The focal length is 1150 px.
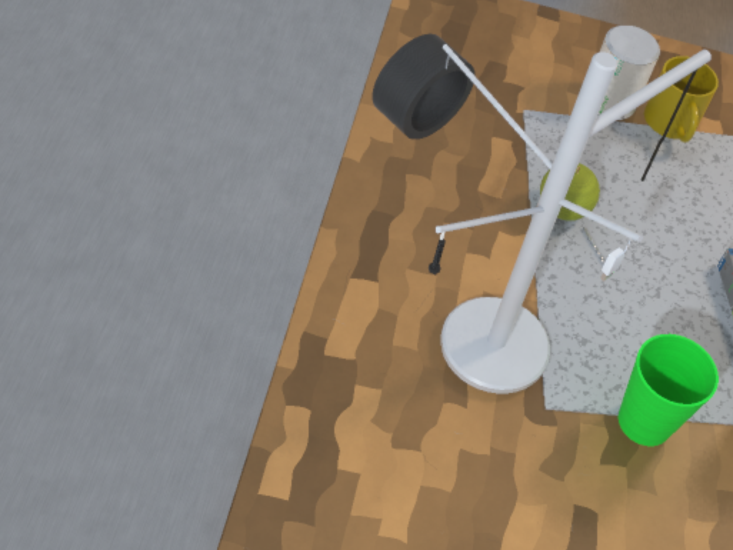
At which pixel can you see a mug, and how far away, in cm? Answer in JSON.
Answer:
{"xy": [690, 106], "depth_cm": 146.5}

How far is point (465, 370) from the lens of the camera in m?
1.244

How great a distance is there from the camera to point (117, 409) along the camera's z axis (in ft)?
6.419

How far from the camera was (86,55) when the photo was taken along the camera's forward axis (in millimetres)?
2438

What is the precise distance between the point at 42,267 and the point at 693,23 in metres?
1.656

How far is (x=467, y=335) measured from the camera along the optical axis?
1273 millimetres

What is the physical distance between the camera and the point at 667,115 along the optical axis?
1498 mm

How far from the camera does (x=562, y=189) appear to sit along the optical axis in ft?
3.451

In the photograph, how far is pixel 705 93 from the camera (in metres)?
1.519

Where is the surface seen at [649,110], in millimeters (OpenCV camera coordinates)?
(382, -222, 1527)

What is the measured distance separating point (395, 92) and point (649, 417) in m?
0.425

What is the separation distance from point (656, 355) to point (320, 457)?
37.0cm

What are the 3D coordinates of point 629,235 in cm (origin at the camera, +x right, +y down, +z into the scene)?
(23.4, -3.5, 101.0)

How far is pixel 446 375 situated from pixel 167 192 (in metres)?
1.126

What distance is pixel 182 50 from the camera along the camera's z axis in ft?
8.148
